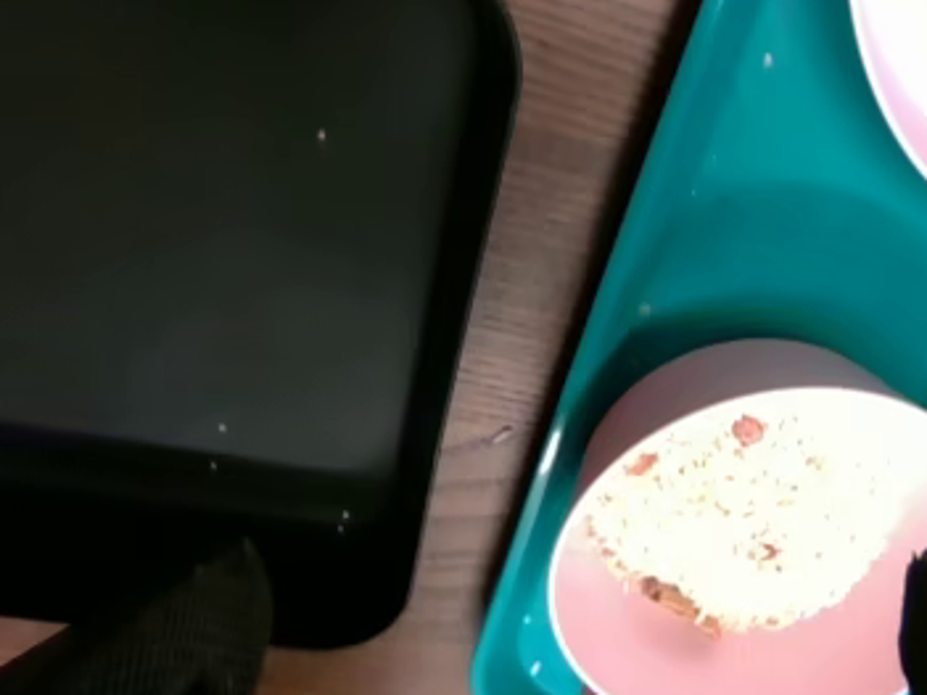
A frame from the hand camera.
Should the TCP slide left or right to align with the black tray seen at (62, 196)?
left
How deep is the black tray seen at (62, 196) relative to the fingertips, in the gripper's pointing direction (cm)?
12.8cm
